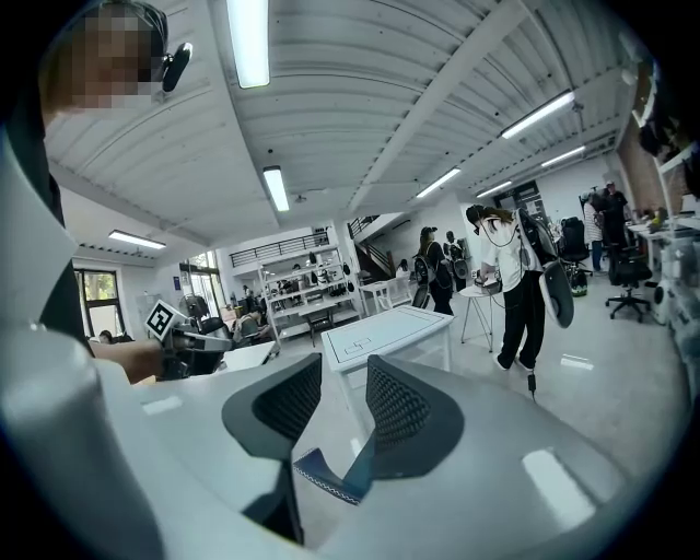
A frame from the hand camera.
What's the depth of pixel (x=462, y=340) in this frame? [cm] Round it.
approximately 173 cm

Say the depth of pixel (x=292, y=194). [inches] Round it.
approximately 112 in

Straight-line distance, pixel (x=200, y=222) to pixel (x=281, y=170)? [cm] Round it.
approximately 203 cm

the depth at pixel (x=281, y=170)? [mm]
approximately 2087 mm

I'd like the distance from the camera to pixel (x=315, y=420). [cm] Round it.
approximately 122 cm

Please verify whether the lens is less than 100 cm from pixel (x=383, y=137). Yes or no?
no

